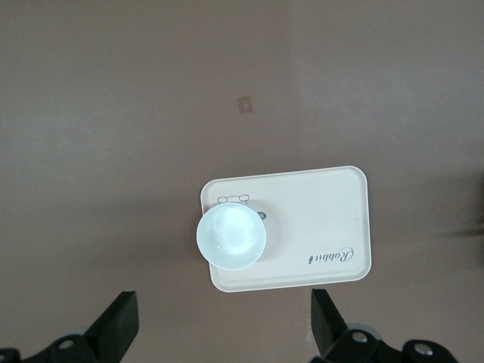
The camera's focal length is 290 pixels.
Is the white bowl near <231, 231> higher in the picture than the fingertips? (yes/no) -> yes
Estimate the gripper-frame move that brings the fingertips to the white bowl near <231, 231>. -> left by 1.5 centimetres; down by 5.5 centimetres; forward by 37.1 centimetres
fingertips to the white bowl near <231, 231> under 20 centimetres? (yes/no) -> no
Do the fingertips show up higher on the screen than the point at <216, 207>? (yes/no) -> no
